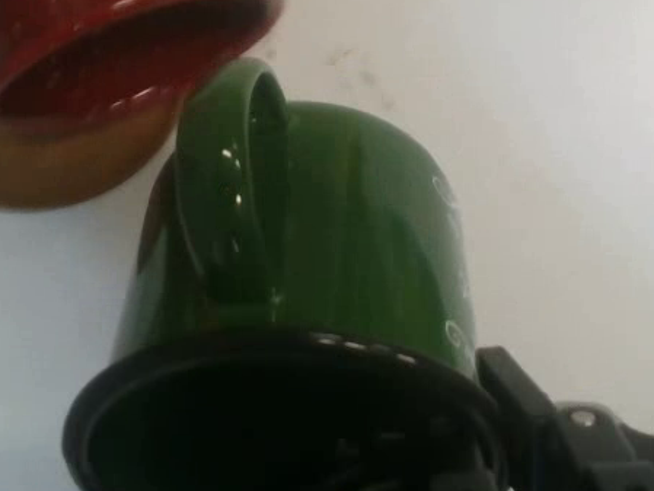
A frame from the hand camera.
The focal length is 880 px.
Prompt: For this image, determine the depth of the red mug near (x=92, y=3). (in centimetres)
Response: Around 22.3 centimetres.

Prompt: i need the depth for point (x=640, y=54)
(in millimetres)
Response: I'd estimate 334 millimetres.

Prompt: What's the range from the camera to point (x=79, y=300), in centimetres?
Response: The depth is 37.1 centimetres.

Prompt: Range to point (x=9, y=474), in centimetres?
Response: Looks like 38.7 centimetres.

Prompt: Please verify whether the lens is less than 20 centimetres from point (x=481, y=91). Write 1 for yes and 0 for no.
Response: 0

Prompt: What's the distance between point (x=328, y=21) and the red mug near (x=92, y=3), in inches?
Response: Roughly 5.4 inches in a straight line.

